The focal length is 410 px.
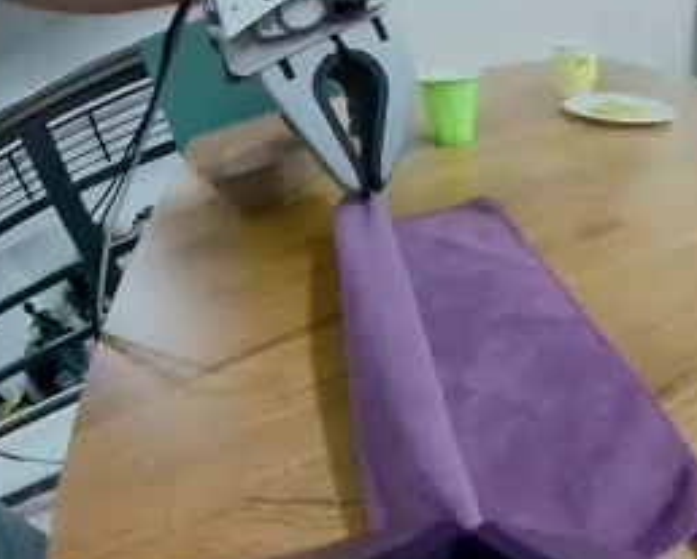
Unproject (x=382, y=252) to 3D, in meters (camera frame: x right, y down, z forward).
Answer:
(0.019, -0.016, 0.236)

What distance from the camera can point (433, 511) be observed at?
0.12m

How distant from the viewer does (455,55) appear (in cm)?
83.5

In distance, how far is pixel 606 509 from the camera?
10.9 cm

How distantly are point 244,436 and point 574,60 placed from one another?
2.081 feet

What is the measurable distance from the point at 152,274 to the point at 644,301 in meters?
0.39

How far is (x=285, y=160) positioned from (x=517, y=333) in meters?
0.27

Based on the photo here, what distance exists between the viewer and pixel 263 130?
2.378ft

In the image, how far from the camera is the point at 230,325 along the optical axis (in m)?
0.27

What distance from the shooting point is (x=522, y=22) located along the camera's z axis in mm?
814

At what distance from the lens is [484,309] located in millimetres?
212

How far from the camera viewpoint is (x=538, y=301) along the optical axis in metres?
0.20

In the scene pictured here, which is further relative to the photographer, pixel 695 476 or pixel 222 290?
pixel 222 290

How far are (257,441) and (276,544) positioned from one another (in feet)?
0.17

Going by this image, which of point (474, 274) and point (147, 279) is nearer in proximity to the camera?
point (474, 274)

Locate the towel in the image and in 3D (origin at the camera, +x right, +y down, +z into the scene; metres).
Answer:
(493, 371), at (0.066, 0.043, 0.176)

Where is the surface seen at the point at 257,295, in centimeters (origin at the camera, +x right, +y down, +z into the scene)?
(-6.3, 1.1, 29.1)
